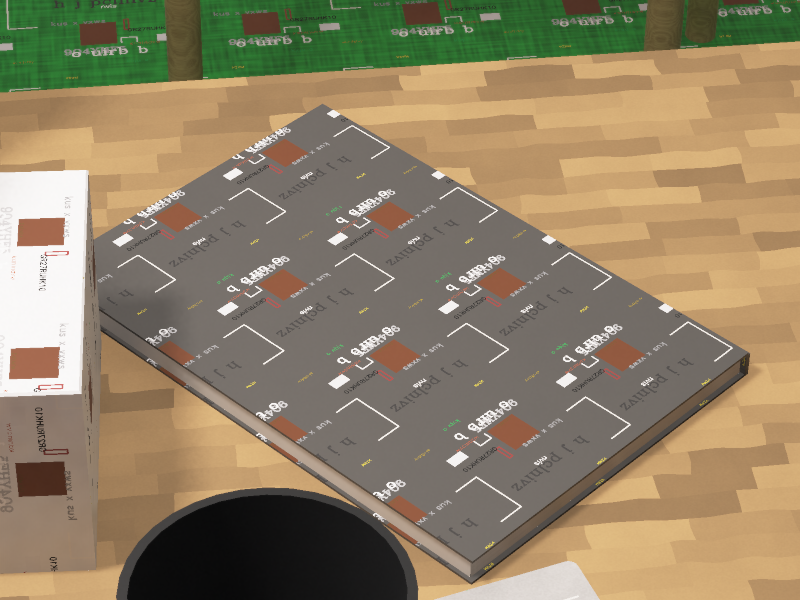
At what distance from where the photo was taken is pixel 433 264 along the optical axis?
3.318 feet

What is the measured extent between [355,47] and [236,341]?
1.576 meters

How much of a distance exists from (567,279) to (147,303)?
15.2 centimetres

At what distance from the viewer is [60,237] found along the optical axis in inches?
35.92

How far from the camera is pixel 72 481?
87.8 cm

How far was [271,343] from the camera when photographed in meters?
0.977

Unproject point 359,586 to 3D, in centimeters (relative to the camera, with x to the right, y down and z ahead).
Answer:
(-1.2, 8.3, 80.0)

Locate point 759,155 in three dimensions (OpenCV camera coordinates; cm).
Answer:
(14.0, -5.6, 108.2)

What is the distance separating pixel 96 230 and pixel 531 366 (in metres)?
0.183

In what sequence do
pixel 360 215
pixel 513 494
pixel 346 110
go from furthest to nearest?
pixel 346 110 > pixel 360 215 > pixel 513 494

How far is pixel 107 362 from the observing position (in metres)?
0.984

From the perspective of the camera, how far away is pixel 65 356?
86.7 centimetres

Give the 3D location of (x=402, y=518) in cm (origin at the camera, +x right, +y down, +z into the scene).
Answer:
(0.1, 7.2, 91.6)

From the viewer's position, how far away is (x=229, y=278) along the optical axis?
100.4 centimetres

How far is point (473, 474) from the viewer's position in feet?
3.041

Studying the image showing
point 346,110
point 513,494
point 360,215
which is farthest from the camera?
point 346,110

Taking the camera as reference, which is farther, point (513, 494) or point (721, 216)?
point (721, 216)

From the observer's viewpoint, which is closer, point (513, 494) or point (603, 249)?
point (513, 494)

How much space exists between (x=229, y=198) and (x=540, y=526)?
0.198 meters

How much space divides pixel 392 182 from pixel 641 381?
0.465 feet

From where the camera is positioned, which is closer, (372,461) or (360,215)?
(372,461)

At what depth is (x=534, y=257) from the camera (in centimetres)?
101.5

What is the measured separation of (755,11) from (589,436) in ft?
5.565
